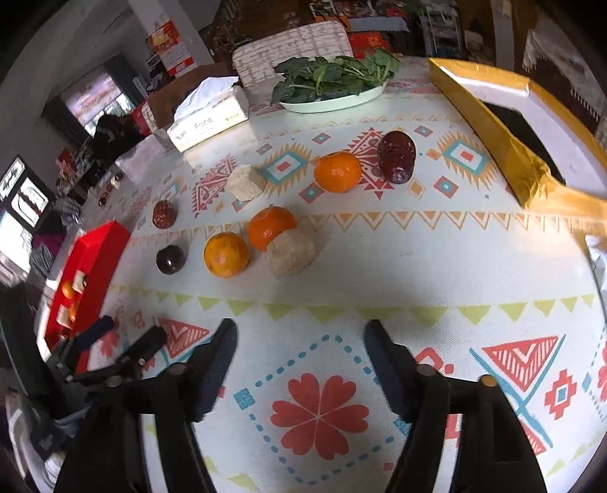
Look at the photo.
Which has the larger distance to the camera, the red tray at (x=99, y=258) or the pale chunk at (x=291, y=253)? the red tray
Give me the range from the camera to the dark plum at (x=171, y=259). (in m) around 0.184m
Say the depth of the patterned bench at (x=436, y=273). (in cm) around 12.7cm
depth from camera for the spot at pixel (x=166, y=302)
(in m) around 0.187m
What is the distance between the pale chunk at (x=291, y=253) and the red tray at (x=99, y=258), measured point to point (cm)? around 28.0cm
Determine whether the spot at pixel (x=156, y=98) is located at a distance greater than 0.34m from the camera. yes
